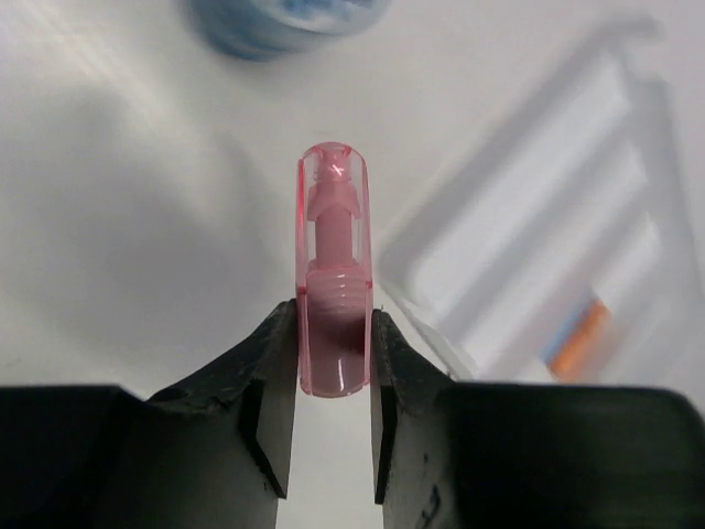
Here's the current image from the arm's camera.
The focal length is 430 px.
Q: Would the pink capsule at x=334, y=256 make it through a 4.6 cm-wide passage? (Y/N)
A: Y
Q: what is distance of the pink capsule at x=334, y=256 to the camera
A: It's about 12.9 cm away.
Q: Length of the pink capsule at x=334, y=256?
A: I make the pink capsule at x=334, y=256 about 8.0 cm.
